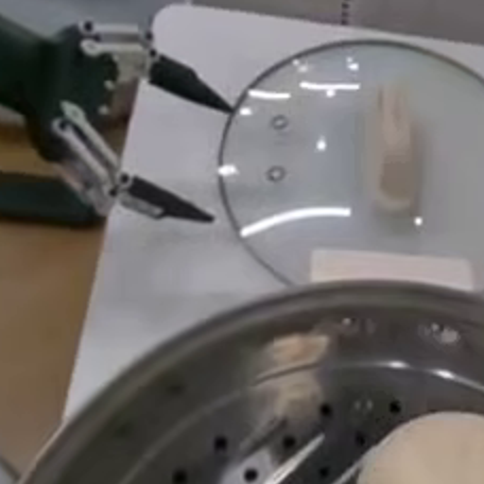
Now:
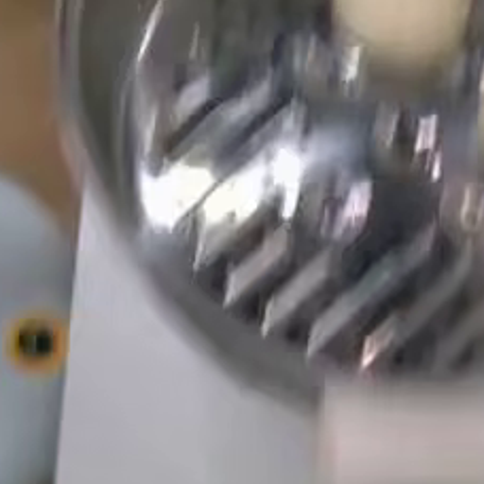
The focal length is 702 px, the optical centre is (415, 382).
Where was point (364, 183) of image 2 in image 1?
out of view
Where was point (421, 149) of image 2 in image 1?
out of view
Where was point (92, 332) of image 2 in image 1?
out of view
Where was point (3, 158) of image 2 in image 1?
out of view
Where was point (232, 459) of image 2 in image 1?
out of view
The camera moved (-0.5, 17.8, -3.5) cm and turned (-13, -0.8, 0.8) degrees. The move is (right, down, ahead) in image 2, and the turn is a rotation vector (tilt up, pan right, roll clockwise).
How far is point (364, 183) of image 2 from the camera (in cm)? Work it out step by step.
Match in image 1: out of view, so can't triangulate
Depth: about 36.2 cm
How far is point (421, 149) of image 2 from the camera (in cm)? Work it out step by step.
Match in image 1: out of view, so can't triangulate
Depth: about 37.0 cm
